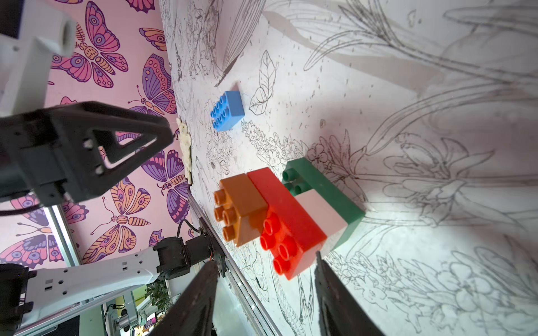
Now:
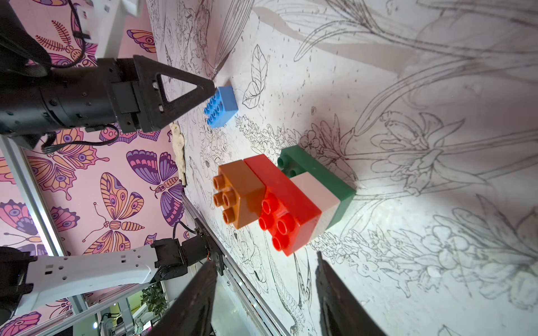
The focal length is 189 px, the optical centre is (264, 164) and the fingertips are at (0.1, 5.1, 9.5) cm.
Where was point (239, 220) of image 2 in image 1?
[239, 238]
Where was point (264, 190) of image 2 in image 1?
[266, 209]
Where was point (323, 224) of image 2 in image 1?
[327, 248]
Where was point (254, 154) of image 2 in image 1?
[259, 165]
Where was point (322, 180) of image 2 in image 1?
[329, 199]
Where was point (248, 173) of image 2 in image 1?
[251, 189]
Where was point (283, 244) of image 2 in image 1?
[284, 268]
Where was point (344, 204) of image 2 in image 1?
[352, 227]
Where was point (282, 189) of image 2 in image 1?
[285, 209]
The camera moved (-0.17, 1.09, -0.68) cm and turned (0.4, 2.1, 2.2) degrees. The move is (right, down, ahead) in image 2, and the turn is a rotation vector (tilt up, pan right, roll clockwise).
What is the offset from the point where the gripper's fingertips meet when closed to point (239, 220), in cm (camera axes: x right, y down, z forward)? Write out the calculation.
In image 1: (239, 238)
Lens distortion: small
With the camera's turn undone = (239, 238) rotated by (-0.4, -2.1, -2.2) degrees = (235, 241)
Shift in y = 241 - 220 = 21 px
Pixels from centre = 241 - 164 = 77 px
Depth = (focal length × move down - pixels from centre × move ahead) / shift = (189 × 1.09 - 77 × (-0.68)) / 21 = (206.01 - (-52.36)) / 21 = 258.37 / 21 = 12.3 cm
Right of the camera ≈ -1.7 cm
Down from the camera ≈ 3.4 cm
Offset = (right, down, depth) - fingertips = (-1.7, 3.4, 12.3) - (0.1, 5.1, 9.5) = (-1.8, -1.7, 2.8) cm
Is that point where the fingertips would close? no
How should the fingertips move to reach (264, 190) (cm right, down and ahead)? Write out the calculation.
In image 1: (266, 209)
Lens distortion: small
With the camera's turn undone = (266, 209) rotated by (-0.4, -2.1, -2.2) degrees = (261, 210)
Shift in y = 210 - 190 = 20 px
Pixels from centre = 210 - 164 = 46 px
Depth = (focal length × move down - pixels from centre × move ahead) / shift = (189 × 1.09 - 46 × (-0.68)) / 20 = (206.01 - (-31.28)) / 20 = 237.29 / 20 = 11.9 cm
Right of the camera = (x - centre x) × depth / focal length = (264 - 264) × 11.9 / 189 = 0.0 cm
Down from the camera = (y - centre y) × depth / focal length = (190 - 164) × 11.9 / 189 = 1.6 cm
Offset = (right, down, depth) - fingertips = (0.0, 1.6, 11.9) - (0.1, 5.1, 9.5) = (-0.1, -3.5, 2.4) cm
Is that point where the fingertips would close? no
